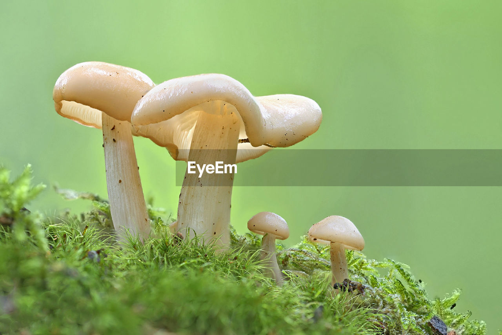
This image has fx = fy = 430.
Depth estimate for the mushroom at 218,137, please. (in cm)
About 13.0 cm.
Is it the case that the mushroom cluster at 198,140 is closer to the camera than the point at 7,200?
No.
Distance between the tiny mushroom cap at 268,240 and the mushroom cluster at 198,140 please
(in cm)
About 4.0 cm.
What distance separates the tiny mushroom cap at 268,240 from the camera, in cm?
About 14.2 cm.
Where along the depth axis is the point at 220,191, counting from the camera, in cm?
About 12.9 cm.
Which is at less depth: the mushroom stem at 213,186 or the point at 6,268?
The point at 6,268.
